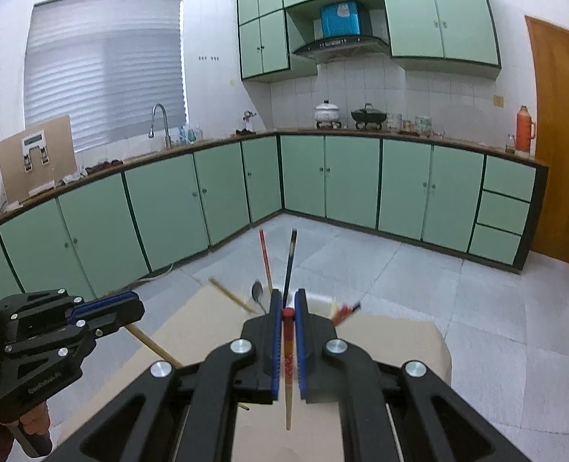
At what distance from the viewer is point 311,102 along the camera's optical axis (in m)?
2.35

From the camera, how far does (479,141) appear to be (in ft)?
4.85

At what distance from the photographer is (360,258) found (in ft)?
5.36

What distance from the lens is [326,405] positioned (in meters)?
0.33

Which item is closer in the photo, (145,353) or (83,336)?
(83,336)

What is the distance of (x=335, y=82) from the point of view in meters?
2.10

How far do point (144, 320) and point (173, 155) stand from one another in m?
0.99

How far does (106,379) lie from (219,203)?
4.502 feet

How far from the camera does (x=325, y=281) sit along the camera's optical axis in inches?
56.60

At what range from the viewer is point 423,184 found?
4.908 feet

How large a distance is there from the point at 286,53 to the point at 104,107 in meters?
1.56

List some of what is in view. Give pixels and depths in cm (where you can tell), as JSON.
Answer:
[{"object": "wooden chopstick", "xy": [153, 344]}, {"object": "holder", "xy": [320, 300], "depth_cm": 39.1}, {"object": "metal spoon", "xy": [257, 292], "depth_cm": 41.6}]

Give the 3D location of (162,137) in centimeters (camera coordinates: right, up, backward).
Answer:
(-100.9, 77.7, -184.1)

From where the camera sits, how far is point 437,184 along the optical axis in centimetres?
142.6

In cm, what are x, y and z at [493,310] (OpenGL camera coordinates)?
(113.7, -43.0, -98.9)

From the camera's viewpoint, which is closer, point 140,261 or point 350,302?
point 350,302

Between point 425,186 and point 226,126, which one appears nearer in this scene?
point 425,186

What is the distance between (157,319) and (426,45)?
2331 mm
